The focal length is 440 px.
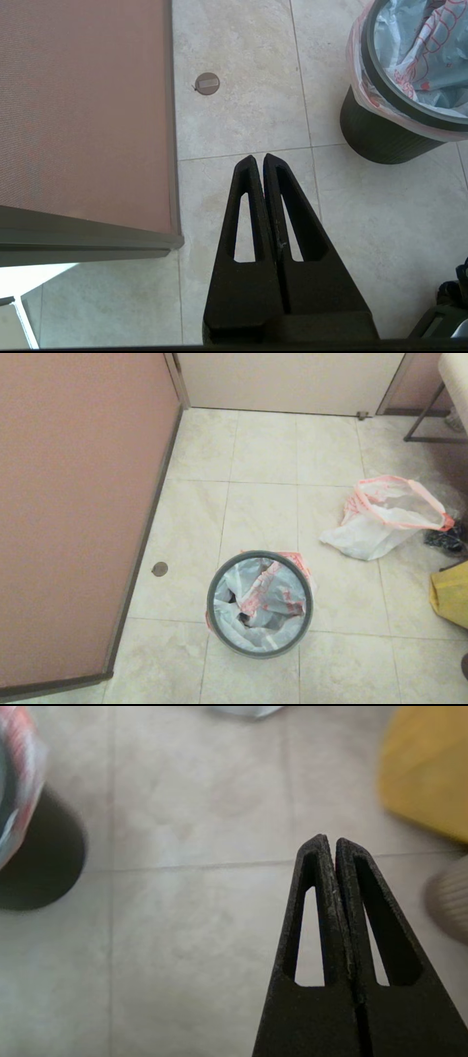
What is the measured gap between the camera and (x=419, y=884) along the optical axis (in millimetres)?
699

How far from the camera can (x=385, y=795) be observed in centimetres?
70.0

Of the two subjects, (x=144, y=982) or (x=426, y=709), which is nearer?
(x=426, y=709)

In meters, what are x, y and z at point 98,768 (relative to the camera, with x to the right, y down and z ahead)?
(-0.228, -0.194, 0.775)

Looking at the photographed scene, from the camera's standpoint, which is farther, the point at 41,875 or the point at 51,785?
the point at 51,785

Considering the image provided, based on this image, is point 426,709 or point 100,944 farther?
point 100,944

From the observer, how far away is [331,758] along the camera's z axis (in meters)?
0.74

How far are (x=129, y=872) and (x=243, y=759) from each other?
0.891 feet

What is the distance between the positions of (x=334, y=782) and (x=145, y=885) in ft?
1.19

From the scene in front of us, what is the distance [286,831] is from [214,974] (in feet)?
0.86

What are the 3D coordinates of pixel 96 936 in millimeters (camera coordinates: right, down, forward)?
(-215, 86, 730)

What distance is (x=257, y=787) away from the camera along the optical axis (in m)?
0.75

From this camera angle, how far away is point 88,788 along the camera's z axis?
2.532 feet

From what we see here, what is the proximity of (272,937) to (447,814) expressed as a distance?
331 mm

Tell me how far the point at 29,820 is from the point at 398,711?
53.1cm

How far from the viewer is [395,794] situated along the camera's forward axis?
671 millimetres

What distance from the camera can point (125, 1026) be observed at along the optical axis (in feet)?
2.31

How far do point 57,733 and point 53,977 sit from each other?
1.348 feet

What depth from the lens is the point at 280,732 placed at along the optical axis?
759 mm

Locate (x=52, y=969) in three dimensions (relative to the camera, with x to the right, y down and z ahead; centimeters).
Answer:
(-28.0, 13.7, 72.7)

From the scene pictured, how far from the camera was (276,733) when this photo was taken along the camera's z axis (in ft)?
2.49
